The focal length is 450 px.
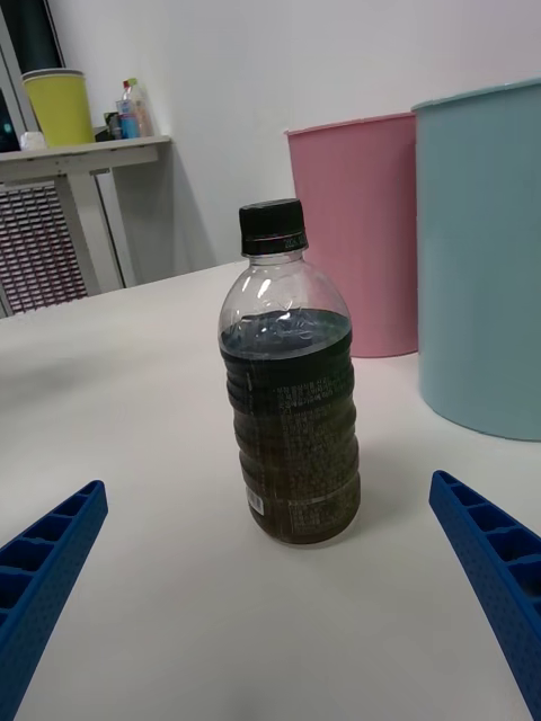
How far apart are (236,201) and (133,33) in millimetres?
865

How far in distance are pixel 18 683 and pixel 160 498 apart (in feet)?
0.725

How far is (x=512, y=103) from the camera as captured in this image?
0.226 m

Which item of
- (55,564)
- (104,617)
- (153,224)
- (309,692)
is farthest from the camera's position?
(153,224)

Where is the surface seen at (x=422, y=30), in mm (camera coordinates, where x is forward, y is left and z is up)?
(517, -184, 394)

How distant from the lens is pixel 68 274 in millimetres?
3265

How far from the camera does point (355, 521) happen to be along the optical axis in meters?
0.264

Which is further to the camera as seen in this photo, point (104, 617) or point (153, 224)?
point (153, 224)

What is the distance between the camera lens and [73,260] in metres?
3.259

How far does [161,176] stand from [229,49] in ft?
2.578

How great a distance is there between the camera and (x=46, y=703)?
191 mm

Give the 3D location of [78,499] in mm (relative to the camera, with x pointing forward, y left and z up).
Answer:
(129, 55, -40)

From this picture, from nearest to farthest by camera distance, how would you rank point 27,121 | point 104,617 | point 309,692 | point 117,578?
point 309,692 → point 104,617 → point 117,578 → point 27,121

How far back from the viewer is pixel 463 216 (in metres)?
0.271

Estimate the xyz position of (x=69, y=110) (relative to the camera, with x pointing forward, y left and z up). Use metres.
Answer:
(1.478, 0.665, 0.855)

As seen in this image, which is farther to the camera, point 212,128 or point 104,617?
point 212,128

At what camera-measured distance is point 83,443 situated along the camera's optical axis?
380mm

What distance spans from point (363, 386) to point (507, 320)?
0.156 m

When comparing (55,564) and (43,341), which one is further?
(43,341)

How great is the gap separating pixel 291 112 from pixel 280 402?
30.00 inches

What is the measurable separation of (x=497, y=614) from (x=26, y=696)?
0.207m

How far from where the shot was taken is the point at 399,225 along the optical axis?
39.7cm

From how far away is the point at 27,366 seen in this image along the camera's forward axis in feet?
1.839
